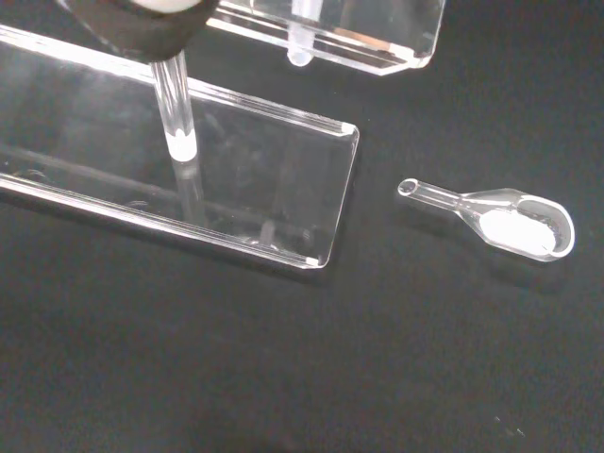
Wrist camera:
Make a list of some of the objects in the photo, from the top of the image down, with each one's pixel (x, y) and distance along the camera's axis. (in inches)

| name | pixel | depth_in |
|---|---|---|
| clear glass weighing funnel | [377, 37] | 6.5 |
| translucent plastic tube | [171, 81] | 10.4 |
| clear glass weighing funnel | [81, 128] | 13.4 |
| clear glass weighing funnel | [511, 220] | 13.6 |

